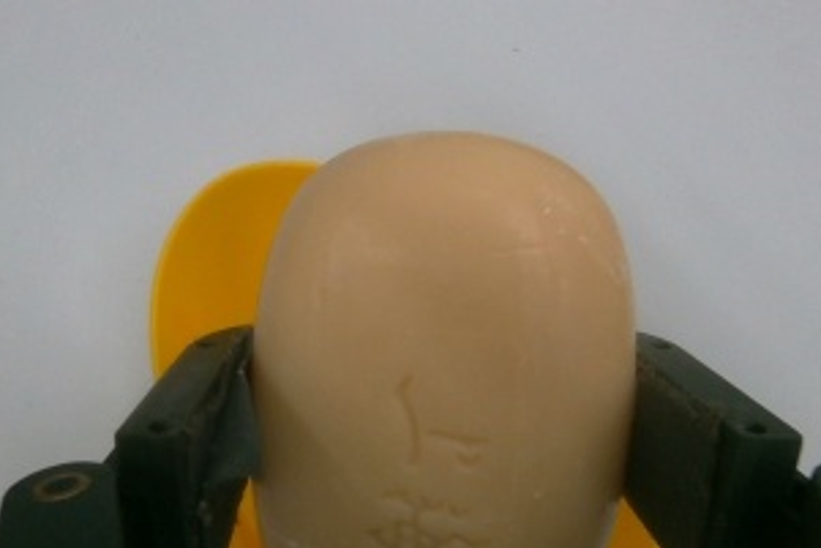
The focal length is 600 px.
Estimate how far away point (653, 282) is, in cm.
18.7
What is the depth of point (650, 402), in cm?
8.3
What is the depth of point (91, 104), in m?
0.189
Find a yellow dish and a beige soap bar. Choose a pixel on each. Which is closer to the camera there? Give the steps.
Yellow dish: at (208, 279), depth: about 12.8 cm
Beige soap bar: at (445, 328), depth: about 7.4 cm
Depths: 7.4 < 12.8
Closer to the camera: beige soap bar
